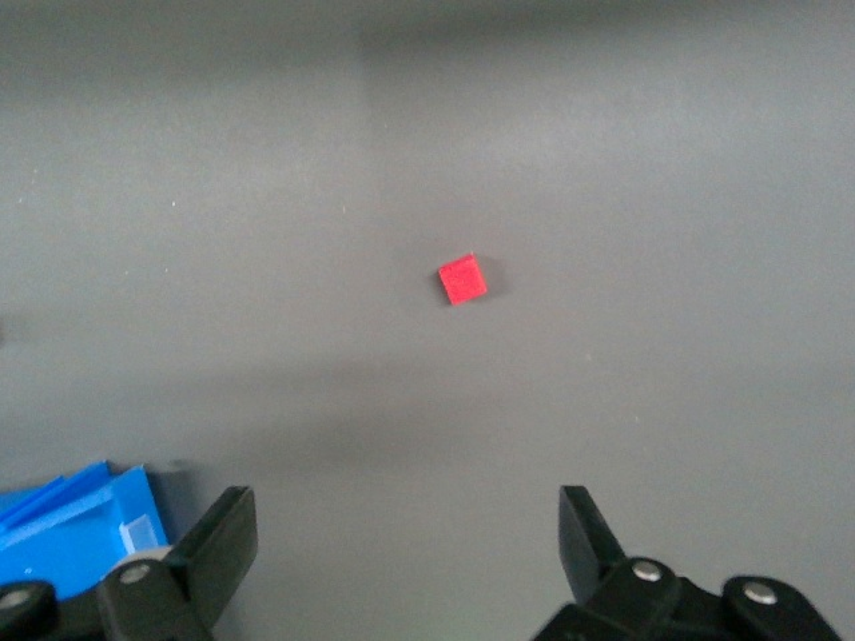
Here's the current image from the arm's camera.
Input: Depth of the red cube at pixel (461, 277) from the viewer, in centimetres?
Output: About 51.0 cm.
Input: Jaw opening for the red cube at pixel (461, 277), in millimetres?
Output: Maybe 38 mm.
